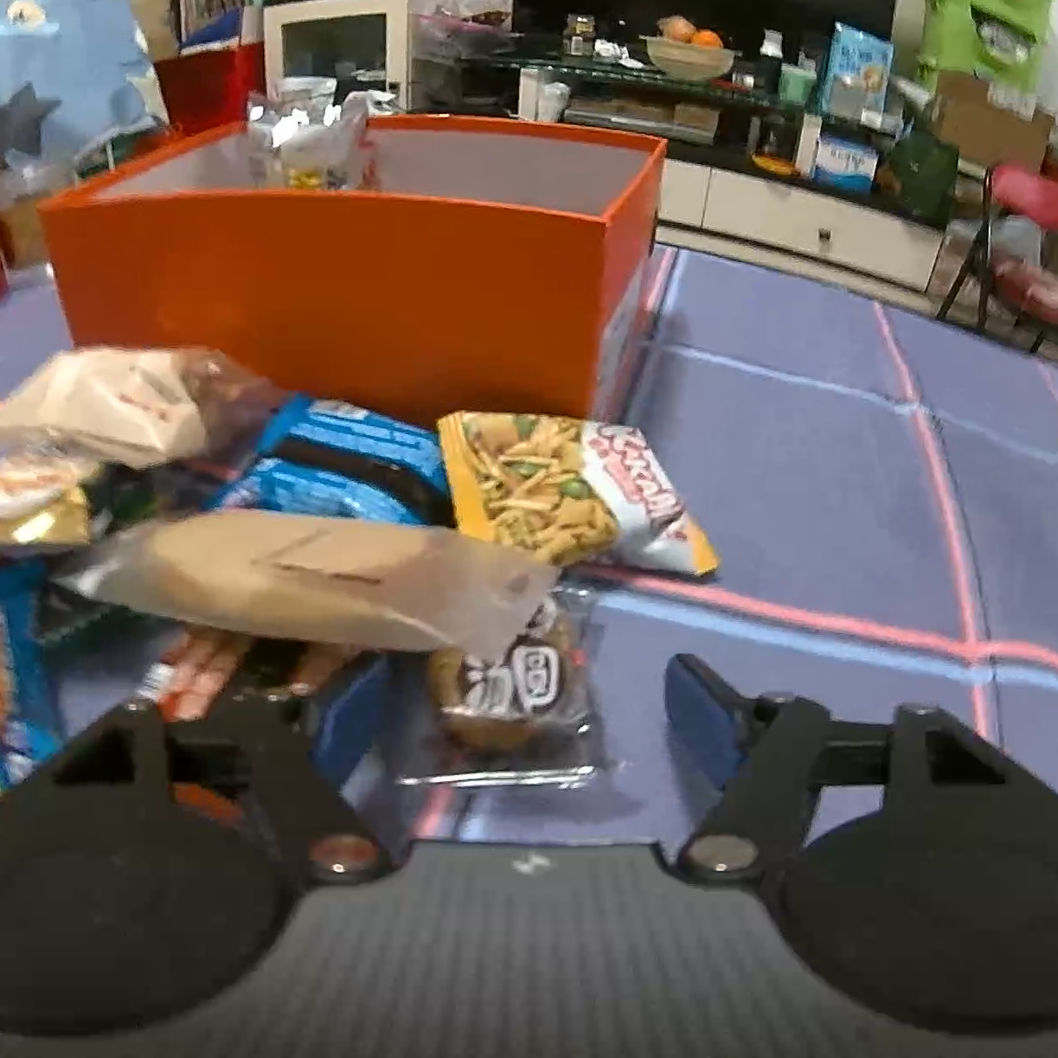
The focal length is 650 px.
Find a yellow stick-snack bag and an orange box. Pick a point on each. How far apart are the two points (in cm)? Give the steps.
Yellow stick-snack bag: pixel (561, 490), depth ~ 20.4 cm
Orange box: pixel (480, 282), depth ~ 19.9 cm
Gap in the image plane ~ 7.2 cm
Depth gap = 20.4 - 19.9 = 0.5 cm
Total distance = sqrt(gap in the image plane**2 + depth gap**2) = sqrt(7.2**2 + 0.5**2) = 7.2 cm
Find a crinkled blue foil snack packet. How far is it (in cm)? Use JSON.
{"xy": [326, 458], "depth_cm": 21.2}
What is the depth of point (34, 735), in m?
0.127
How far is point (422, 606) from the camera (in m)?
0.130
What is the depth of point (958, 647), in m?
0.196
